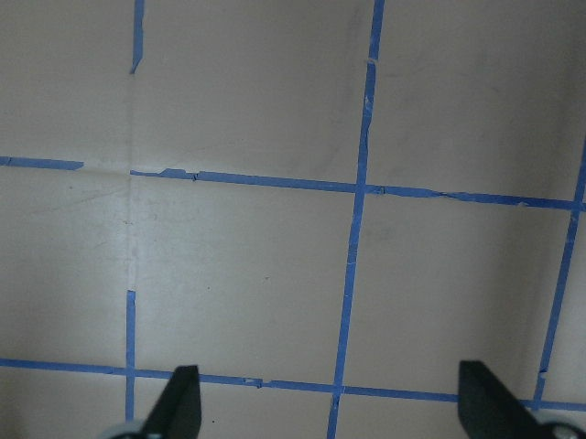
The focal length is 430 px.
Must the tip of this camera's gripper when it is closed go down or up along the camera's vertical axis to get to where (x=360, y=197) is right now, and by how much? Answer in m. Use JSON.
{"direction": "up", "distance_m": 0.082}

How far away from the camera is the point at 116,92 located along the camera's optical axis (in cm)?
44.6

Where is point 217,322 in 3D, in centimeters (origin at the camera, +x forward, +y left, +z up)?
(49.0, 8.9, -11.8)

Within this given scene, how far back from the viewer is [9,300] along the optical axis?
489 mm

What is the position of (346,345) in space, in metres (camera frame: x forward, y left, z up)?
(0.493, -0.060, -0.146)

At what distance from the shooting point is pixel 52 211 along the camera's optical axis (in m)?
0.470

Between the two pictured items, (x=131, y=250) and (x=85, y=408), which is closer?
(x=131, y=250)

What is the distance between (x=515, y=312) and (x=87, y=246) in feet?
1.602

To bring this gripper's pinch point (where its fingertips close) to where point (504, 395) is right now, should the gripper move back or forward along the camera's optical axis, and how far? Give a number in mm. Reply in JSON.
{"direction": "back", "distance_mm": 41}

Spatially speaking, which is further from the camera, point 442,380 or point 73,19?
point 442,380

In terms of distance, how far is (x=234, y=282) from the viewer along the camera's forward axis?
481 mm

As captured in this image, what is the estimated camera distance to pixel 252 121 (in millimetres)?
450

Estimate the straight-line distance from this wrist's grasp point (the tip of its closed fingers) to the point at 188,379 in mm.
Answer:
53

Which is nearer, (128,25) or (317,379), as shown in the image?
(128,25)

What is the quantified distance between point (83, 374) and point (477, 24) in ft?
1.916

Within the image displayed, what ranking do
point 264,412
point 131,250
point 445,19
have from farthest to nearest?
point 264,412, point 131,250, point 445,19

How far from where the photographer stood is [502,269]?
47.5 cm

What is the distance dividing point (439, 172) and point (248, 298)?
0.253 meters

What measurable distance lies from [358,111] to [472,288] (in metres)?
0.235

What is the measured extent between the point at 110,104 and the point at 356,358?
0.391 meters

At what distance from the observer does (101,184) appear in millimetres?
464

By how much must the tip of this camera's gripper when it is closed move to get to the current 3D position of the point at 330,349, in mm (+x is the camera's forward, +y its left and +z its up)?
(334, -29, -94)

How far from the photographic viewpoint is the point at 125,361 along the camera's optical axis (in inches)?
19.69

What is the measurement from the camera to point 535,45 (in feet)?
1.418

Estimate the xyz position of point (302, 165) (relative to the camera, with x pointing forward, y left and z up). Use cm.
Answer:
(45.7, -0.8, 5.9)

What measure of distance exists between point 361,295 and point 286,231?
112 millimetres

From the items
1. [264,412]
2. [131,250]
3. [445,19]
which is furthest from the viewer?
[264,412]
